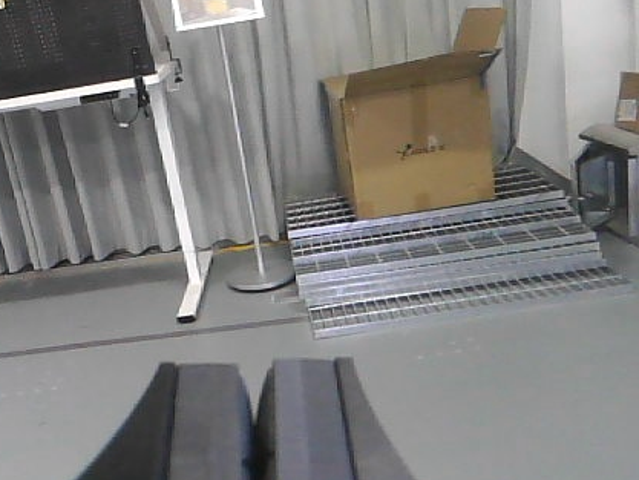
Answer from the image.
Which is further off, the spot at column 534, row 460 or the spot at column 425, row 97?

The spot at column 425, row 97

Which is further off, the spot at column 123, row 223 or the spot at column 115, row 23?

The spot at column 123, row 223

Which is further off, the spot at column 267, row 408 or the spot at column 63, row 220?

The spot at column 63, row 220

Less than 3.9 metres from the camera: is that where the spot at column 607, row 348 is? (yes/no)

Yes

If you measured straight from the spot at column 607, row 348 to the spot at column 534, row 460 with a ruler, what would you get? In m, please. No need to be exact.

~0.5 metres

